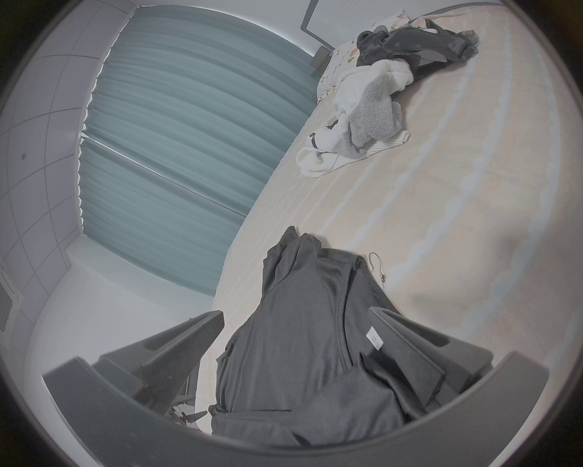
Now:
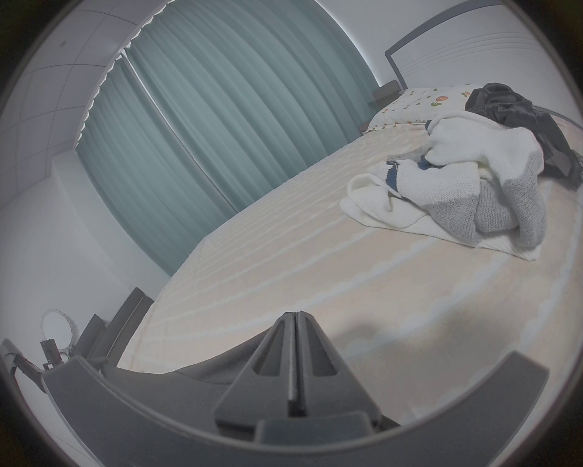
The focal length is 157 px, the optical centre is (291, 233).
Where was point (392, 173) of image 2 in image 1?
[313, 141]
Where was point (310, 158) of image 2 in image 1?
[285, 145]
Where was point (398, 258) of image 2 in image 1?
[331, 185]
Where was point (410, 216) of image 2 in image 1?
[332, 159]
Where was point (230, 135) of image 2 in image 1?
[212, 158]
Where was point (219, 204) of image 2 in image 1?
[228, 217]
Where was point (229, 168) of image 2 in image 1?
[223, 185]
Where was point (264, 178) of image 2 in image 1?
[256, 179]
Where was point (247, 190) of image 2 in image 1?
[246, 195]
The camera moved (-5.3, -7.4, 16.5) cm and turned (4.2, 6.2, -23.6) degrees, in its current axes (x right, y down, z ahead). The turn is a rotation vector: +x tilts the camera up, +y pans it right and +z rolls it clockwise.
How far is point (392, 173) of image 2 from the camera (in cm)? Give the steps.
In image 1: (313, 141)
Lens distortion: too large to triangulate
Depth by eye: about 19.6 cm
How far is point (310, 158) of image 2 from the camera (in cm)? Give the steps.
In image 1: (285, 145)
Lens distortion: too large to triangulate
Depth by eye: about 126.5 cm
